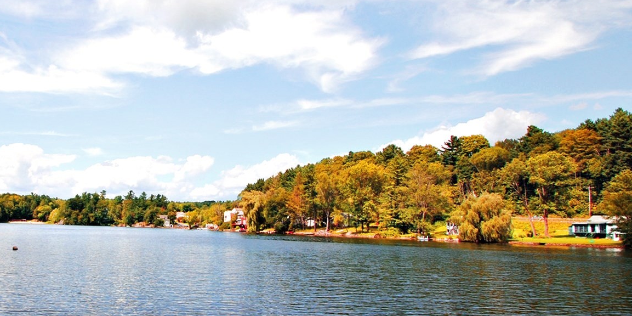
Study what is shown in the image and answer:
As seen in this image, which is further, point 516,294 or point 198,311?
point 516,294

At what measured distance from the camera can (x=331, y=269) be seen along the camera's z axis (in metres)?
55.6

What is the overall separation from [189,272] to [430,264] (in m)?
27.8

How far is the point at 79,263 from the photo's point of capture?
2328 inches

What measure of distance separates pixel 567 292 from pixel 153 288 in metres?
32.2

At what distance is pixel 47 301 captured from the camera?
3286 centimetres

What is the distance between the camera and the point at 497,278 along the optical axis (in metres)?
48.1

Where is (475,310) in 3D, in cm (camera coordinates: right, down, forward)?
(1008, 963, 3279)

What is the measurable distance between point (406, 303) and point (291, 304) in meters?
7.74

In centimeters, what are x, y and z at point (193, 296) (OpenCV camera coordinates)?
(-859, 974, 3626)

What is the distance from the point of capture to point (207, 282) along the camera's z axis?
44.1 meters

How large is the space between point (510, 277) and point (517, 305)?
589 inches

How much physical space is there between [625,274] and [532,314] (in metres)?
27.9

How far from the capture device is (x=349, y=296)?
124 ft

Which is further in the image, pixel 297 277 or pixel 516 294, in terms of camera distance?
pixel 297 277

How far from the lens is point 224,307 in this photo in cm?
3232

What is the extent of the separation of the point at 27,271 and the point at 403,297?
35.7 metres

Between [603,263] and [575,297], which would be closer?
[575,297]

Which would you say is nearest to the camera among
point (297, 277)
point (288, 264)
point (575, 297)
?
point (575, 297)

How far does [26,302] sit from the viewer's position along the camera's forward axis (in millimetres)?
32231

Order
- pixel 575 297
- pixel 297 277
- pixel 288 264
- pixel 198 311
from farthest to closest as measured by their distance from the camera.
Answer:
pixel 288 264 > pixel 297 277 > pixel 575 297 > pixel 198 311

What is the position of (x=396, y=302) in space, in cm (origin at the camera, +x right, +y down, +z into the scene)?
(541, 980, 3509)

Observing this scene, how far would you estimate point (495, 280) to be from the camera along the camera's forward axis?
4728 centimetres
